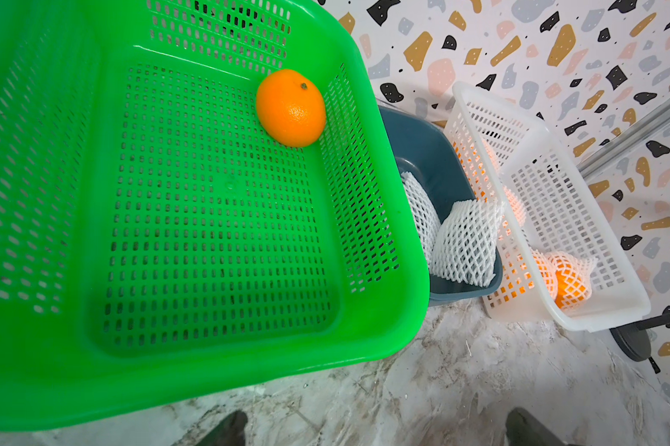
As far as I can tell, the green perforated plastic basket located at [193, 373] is 5.6 inches from the camera.
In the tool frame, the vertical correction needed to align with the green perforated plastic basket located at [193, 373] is 0.8 inches down.
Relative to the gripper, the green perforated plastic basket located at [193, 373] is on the left.
